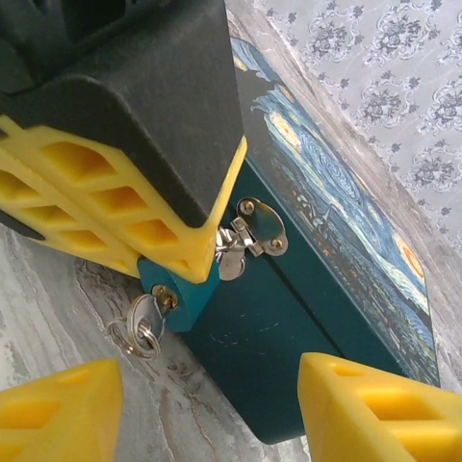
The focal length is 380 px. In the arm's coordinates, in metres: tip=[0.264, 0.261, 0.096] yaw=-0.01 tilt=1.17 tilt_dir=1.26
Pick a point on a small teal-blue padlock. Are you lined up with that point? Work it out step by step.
Small teal-blue padlock: at (183, 291)
Where the gripper would land if lowered straight down: (91, 423)
Error right in the picture: about -0.008 m (measured parallel to the ground, though from here the point appears right of the landing spot)
Error up in the picture: about 0.021 m
Picture right, in the arm's axes = (cos(yaw), sin(yaw)) = (cos(-0.01), sin(-0.01)) = (1.000, -0.010)
Picture up, in the arm's axes = (-sin(yaw), cos(yaw)) = (0.010, 1.000)
Move = error right * picture right + error up * picture up = -0.008 * (1.000, -0.010) + 0.021 * (0.010, 1.000) = (-0.008, 0.021) m
Goal = tip + move = (0.264, 0.261) + (-0.008, 0.021) = (0.256, 0.282) m
Length of the move = sqrt((-0.008)^2 + 0.021^2) = 0.022 m
Lined up (within 0.02 m)? 0.022 >= 0.02, so no
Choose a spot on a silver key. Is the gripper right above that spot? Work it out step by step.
Silver key: at (145, 316)
Where the gripper would land if lowered straight down: (91, 423)
Error right in the picture: about -0.016 m (measured parallel to the ground, though from here the point appears right of the landing spot)
Error up in the picture: about 0.013 m
Picture right, in the arm's axes = (cos(yaw), sin(yaw)) = (cos(-0.01), sin(-0.01)) = (1.000, -0.010)
Picture up, in the arm's axes = (-sin(yaw), cos(yaw)) = (0.010, 1.000)
Move = error right * picture right + error up * picture up = -0.016 * (1.000, -0.010) + 0.013 * (0.010, 1.000) = (-0.016, 0.013) m
Goal = tip + move = (0.264, 0.261) + (-0.016, 0.013) = (0.248, 0.274) m
Length of the move = sqrt((-0.016)^2 + 0.013^2) = 0.021 m
Lined up (within 0.02 m)? 0.021 >= 0.02, so no
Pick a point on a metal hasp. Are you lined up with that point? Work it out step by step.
Metal hasp: at (257, 229)
Where the gripper would land if lowered straight down: (91, 423)
Error right in the picture: about 0.019 m
Error up in the picture: about 0.051 m
Picture right, in the arm's axes = (cos(yaw), sin(yaw)) = (cos(-0.01), sin(-0.01)) = (1.000, -0.010)
Picture up, in the arm's axes = (-sin(yaw), cos(yaw)) = (0.010, 1.000)
Move = error right * picture right + error up * picture up = 0.019 * (1.000, -0.010) + 0.051 * (0.010, 1.000) = (0.020, 0.051) m
Goal = tip + move = (0.264, 0.261) + (0.020, 0.051) = (0.284, 0.312) m
Length of the move = sqrt(0.020^2 + 0.051^2) = 0.055 m
Lined up (within 0.02 m)? 0.055 >= 0.02, so no
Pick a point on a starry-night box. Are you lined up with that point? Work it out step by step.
Starry-night box: at (320, 279)
Where the gripper would land if lowered straight down: (91, 423)
Error right in the picture: about 0.041 m
Error up in the picture: about 0.035 m
Picture right, in the arm's axes = (cos(yaw), sin(yaw)) = (cos(-0.01), sin(-0.01)) = (1.000, -0.010)
Picture up, in the arm's axes = (-sin(yaw), cos(yaw)) = (0.010, 1.000)
Move = error right * picture right + error up * picture up = 0.041 * (1.000, -0.010) + 0.035 * (0.010, 1.000) = (0.041, 0.035) m
Goal = tip + move = (0.264, 0.261) + (0.041, 0.035) = (0.305, 0.296) m
Length of the move = sqrt(0.041^2 + 0.035^2) = 0.054 m
Lined up (within 0.02 m)? 0.054 >= 0.02, so no
